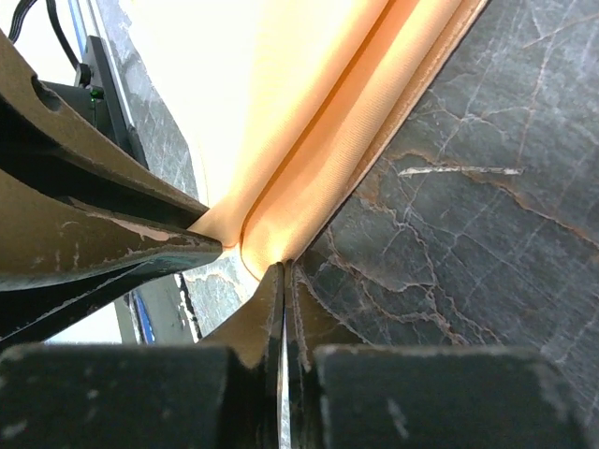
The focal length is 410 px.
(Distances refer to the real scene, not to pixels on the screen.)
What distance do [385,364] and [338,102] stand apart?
109mm

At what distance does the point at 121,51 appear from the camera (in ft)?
1.082

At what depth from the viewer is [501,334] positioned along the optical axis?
0.097 m

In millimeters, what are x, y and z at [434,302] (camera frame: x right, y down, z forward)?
(37, 21, 111)

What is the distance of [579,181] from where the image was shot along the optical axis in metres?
0.085

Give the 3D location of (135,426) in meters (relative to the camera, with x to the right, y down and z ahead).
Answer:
(-0.012, 0.015, 0.030)

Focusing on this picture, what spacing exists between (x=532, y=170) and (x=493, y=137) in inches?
0.48

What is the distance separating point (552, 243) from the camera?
0.292 feet

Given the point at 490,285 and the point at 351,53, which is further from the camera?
the point at 351,53

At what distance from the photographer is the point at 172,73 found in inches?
9.75

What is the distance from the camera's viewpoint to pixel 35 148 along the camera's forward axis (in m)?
0.086

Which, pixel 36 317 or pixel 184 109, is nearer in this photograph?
pixel 36 317

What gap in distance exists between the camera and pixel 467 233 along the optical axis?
0.104m

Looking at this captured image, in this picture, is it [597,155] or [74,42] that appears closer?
[597,155]

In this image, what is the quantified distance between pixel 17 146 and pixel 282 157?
8.4 centimetres

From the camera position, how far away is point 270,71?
5.95 inches

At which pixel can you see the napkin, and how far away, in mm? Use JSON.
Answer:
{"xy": [195, 84], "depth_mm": 222}

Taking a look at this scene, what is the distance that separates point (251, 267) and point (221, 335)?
8.4cm
